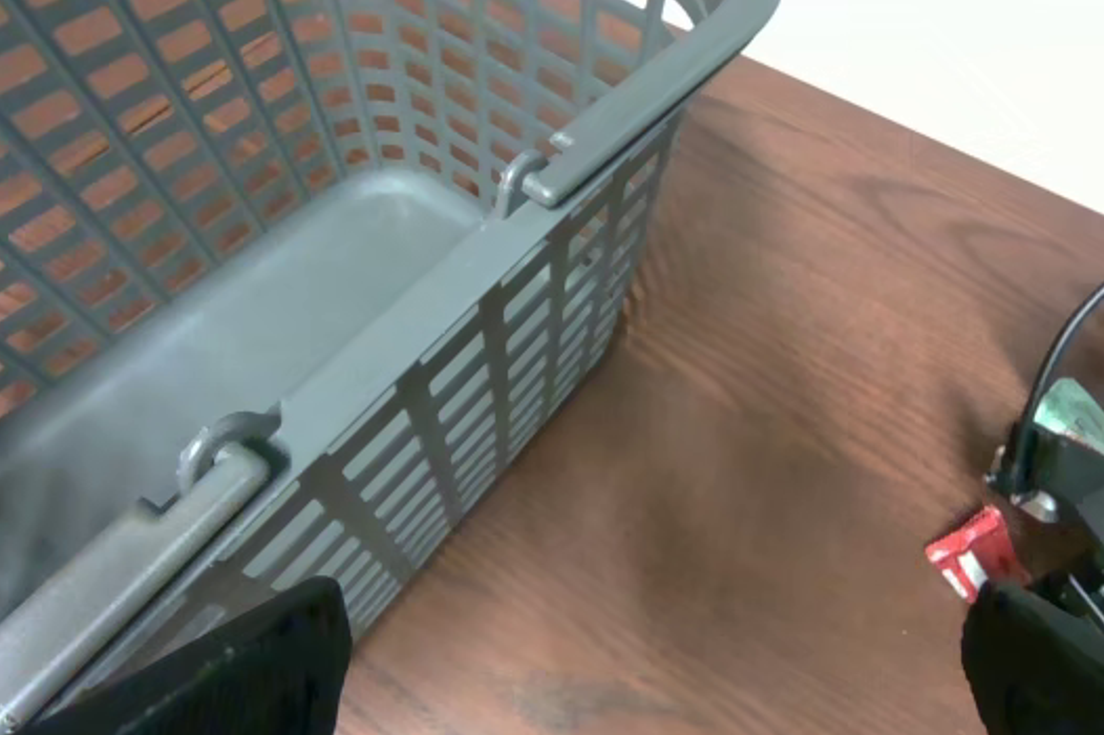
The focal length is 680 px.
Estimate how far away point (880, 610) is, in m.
0.41
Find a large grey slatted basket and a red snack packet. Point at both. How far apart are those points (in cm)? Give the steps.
Large grey slatted basket: pixel (317, 190), depth ≈ 48.0 cm
Red snack packet: pixel (970, 555), depth ≈ 42.8 cm
Difference across the image ≈ 50.1 cm
Depth difference = 48.0 - 42.8 = 5.2 cm
Distance = sqrt(difference across the image^2 + depth difference^2) = sqrt(50.1^2 + 5.2^2) = 50.4 cm
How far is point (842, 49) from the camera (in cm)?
60.9
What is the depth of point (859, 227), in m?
0.56
